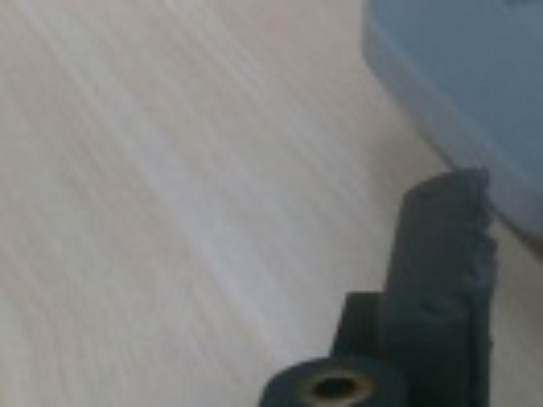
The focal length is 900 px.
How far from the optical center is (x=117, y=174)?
19.0 cm

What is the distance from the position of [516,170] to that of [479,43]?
0.031 m

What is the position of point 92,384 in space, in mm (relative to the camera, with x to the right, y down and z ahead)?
(-29, 30, 161)

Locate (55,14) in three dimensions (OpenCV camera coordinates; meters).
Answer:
(-0.049, -0.045, 0.224)

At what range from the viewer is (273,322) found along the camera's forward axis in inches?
6.50

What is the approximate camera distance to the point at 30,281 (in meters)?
0.176

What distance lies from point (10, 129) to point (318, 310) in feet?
0.258

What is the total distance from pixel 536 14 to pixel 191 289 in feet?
0.272

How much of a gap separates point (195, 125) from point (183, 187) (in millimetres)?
17

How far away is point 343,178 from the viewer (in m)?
0.185

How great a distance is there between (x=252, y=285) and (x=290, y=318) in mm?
10

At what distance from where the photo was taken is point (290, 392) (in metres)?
0.070

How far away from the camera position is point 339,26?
0.705 ft

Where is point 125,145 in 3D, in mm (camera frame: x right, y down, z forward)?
(-29, -12, 195)

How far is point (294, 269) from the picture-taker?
17.2cm

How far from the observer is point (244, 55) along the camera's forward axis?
0.691 ft

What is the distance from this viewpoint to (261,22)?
218mm
